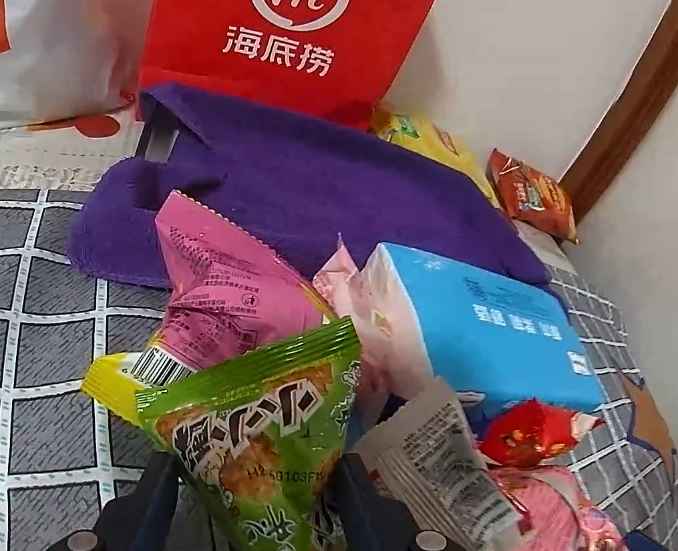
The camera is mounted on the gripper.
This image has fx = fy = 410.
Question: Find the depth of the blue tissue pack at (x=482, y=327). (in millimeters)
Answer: In camera coordinates, the blue tissue pack at (x=482, y=327) has a depth of 186 millimeters.

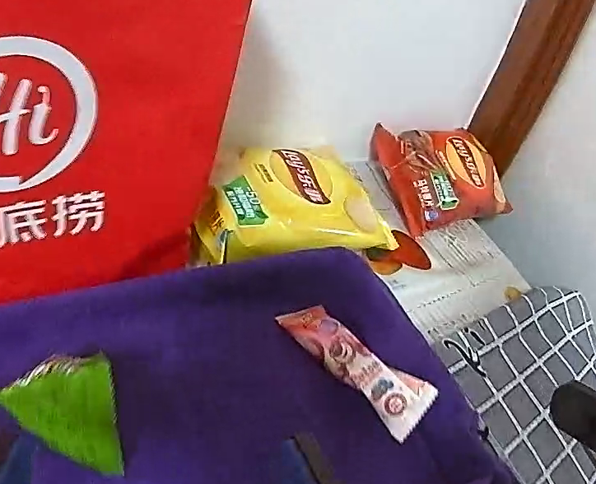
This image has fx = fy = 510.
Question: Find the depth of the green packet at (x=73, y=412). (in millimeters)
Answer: In camera coordinates, the green packet at (x=73, y=412) has a depth of 219 millimeters.

